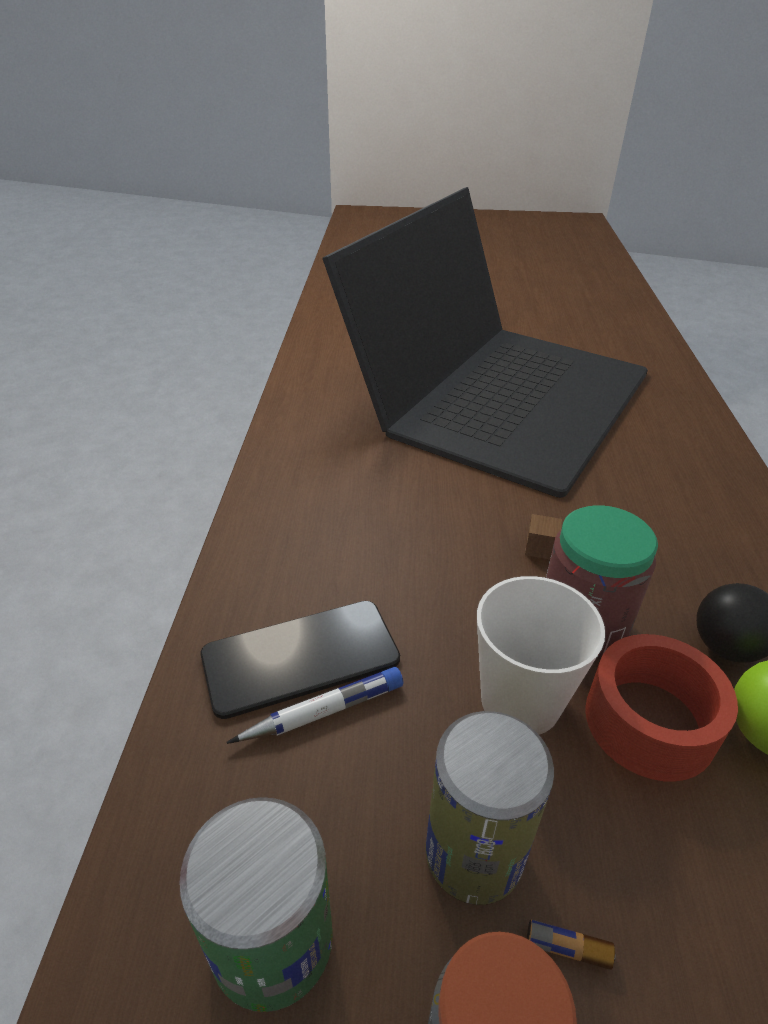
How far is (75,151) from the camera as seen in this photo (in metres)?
4.09

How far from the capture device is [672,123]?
3.08 m

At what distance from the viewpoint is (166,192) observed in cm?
406.8

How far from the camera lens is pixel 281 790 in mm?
488

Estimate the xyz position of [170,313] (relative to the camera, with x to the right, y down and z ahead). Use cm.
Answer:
(-88.9, -82.7, 280.1)

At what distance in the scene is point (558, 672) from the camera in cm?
45.2

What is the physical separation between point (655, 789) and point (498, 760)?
7.46 inches

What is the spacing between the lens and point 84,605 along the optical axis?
61.07 inches

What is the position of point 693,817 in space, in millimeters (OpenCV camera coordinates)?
(220, 217, 477)

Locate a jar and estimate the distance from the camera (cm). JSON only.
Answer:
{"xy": [606, 564], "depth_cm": 51.3}

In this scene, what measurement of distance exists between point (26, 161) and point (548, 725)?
5.01 metres

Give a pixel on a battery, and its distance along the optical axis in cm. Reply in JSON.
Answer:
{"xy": [572, 944], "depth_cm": 40.2}

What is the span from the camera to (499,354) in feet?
3.27

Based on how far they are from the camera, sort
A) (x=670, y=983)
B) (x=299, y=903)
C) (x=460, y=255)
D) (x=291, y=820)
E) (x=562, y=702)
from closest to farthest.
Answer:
(x=299, y=903), (x=291, y=820), (x=670, y=983), (x=562, y=702), (x=460, y=255)

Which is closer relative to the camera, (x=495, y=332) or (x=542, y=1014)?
(x=542, y=1014)

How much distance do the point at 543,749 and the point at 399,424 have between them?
531 millimetres

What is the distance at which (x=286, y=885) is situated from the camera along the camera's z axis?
335mm

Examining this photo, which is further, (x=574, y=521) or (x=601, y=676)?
(x=574, y=521)

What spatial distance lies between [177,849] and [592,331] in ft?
3.13
